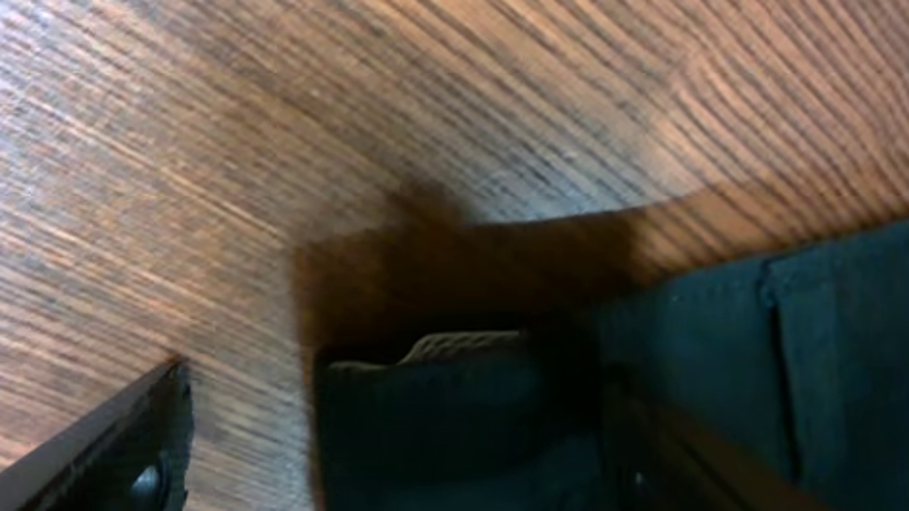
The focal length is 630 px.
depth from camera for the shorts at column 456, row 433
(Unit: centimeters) about 10.7 centimeters
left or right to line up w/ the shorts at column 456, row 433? right
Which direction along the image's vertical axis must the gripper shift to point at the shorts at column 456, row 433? down
